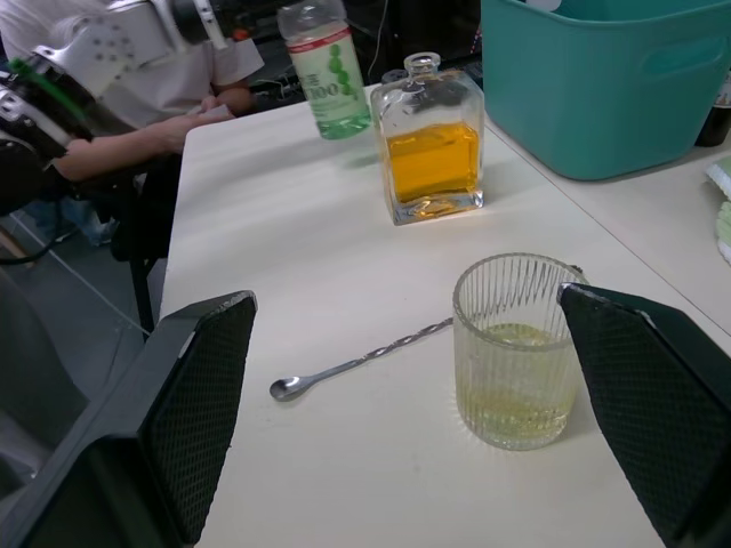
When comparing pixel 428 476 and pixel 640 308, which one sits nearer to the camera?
pixel 640 308

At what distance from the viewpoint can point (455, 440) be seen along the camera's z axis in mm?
271

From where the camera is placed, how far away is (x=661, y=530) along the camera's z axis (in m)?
0.070

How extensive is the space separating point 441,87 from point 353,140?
0.231 m

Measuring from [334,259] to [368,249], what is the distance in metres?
0.033

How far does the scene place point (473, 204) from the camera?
17.25 inches

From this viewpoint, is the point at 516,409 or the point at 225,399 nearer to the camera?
the point at 225,399

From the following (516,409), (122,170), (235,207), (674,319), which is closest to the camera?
(674,319)

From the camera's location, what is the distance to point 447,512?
24.1cm

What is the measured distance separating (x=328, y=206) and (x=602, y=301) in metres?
0.411

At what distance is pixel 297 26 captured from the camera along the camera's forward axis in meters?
0.421

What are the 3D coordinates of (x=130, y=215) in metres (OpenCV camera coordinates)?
(-0.552, -0.130, 1.055)

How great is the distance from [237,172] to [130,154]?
50.1 cm

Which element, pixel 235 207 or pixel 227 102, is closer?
pixel 235 207

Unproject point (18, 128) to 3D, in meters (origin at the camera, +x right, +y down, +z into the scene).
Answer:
(-0.293, -0.120, 0.377)

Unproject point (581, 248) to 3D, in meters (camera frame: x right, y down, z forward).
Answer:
(0.184, -0.019, 0.379)

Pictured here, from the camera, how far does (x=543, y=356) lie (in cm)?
20.3

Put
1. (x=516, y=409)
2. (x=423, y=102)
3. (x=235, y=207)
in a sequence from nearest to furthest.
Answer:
(x=516, y=409), (x=423, y=102), (x=235, y=207)

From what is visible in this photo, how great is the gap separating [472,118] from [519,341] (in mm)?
207

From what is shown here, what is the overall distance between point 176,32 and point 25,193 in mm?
199

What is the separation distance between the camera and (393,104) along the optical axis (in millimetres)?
380

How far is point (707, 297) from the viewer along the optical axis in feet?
1.053

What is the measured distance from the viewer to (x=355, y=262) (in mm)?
406
